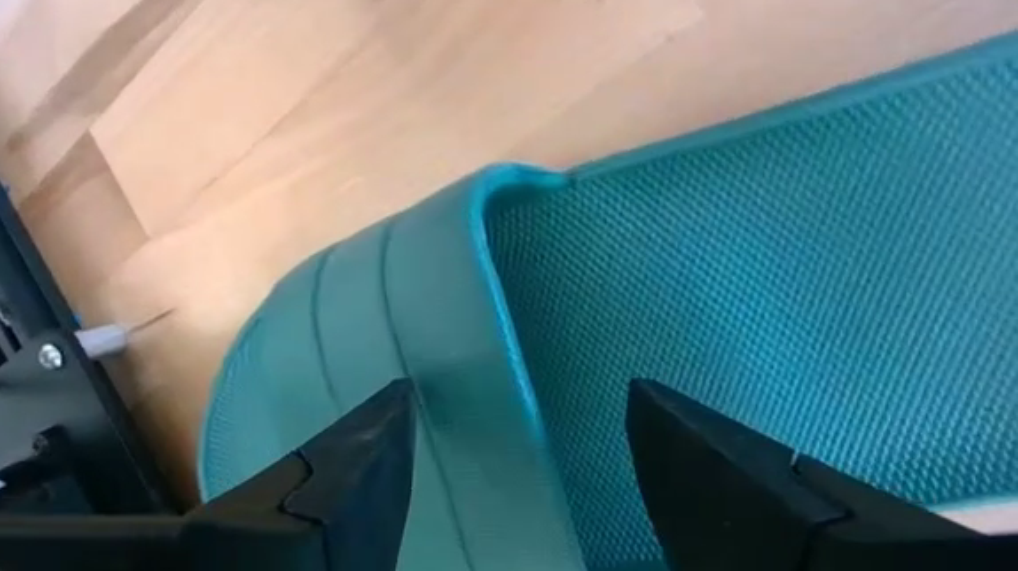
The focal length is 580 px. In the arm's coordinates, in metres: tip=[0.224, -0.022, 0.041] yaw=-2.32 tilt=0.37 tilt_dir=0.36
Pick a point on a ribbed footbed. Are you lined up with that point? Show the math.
Ribbed footbed: at (806, 265)
Going straight down, the gripper lands at: (508, 402)
Offset right in the picture: about 0.055 m
Offset up in the picture: about 0.025 m
Picture right, in the arm's axes = (cos(yaw), sin(yaw)) = (cos(-2.32), sin(-2.32)) = (-0.681, -0.732)
Picture up, in the arm's axes = (-sin(yaw), cos(yaw)) = (0.732, -0.681)
Move = offset right * picture right + offset up * picture up = 0.055 * (-0.681, -0.732) + 0.025 * (0.732, -0.681) = (-0.019, -0.057) m
Target = tip + move = (0.224, -0.022) + (-0.019, -0.057) = (0.205, -0.079) m
Distance to move = sqrt((-0.019)^2 + (-0.057)^2) = 0.060 m
Lined up (within 0.02 m)? 0.060 >= 0.02, so no
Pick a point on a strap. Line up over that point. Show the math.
Strap: at (451, 442)
Going straight down, the gripper lands at: (508, 402)
Offset right in the picture: about -0.009 m
Offset up in the picture: about -0.005 m
Picture right, in the arm's axes = (cos(yaw), sin(yaw)) = (cos(-2.32), sin(-2.32)) = (-0.681, -0.732)
Picture up, in the arm's axes = (-sin(yaw), cos(yaw)) = (0.732, -0.681)
Move = offset right * picture right + offset up * picture up = -0.009 * (-0.681, -0.732) + (-0.005) * (0.732, -0.681) = (0.002, 0.010) m
Target = tip + move = (0.224, -0.022) + (0.002, 0.010) = (0.226, -0.012) m
Distance to move = sqrt(0.002^2 + 0.010^2) = 0.010 m
Lined up before moving (within 0.02 m)? 0.010 < 0.02, so yes
